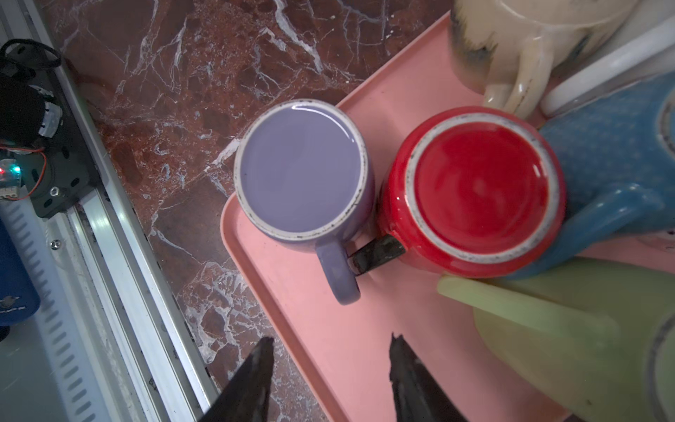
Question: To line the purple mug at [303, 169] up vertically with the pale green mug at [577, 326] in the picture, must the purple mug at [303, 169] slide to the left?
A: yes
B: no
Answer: B

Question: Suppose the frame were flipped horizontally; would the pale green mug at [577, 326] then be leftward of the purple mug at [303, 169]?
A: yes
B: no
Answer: A

